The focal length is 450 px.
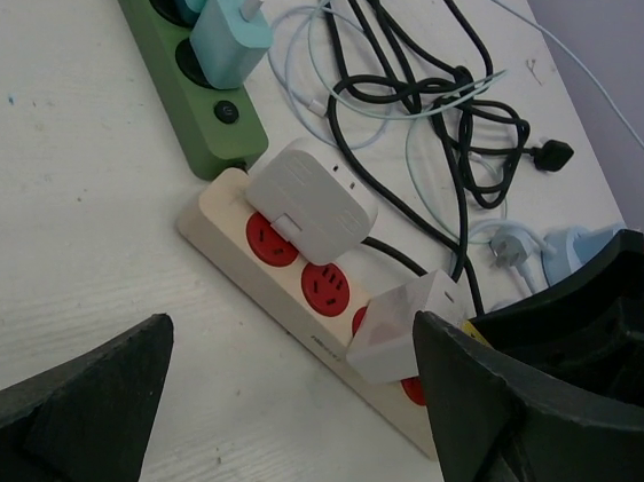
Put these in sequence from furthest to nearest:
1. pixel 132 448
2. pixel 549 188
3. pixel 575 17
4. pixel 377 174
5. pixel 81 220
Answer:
pixel 575 17
pixel 549 188
pixel 377 174
pixel 81 220
pixel 132 448

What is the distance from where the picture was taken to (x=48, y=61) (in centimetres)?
25.0

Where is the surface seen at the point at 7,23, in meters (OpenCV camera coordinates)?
(-0.174, -0.120, 0.244)

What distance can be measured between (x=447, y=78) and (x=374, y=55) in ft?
0.353

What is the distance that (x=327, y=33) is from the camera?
0.400 meters

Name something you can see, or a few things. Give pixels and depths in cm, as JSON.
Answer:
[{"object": "strip", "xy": [297, 311], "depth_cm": 26.3}]

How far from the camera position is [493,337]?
0.890ft

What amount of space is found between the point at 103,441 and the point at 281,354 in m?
0.181

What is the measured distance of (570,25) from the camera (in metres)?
0.723

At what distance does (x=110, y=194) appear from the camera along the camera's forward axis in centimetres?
24.7

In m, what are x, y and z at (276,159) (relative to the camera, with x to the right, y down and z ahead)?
(-0.023, -0.041, 0.228)

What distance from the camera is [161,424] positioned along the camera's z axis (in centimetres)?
22.4

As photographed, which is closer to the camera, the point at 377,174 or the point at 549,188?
the point at 377,174

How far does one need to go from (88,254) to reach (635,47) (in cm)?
78.6

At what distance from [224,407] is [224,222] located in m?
0.102

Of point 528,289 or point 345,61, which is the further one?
point 528,289

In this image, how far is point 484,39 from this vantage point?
58.4 centimetres

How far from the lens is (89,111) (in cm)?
25.4
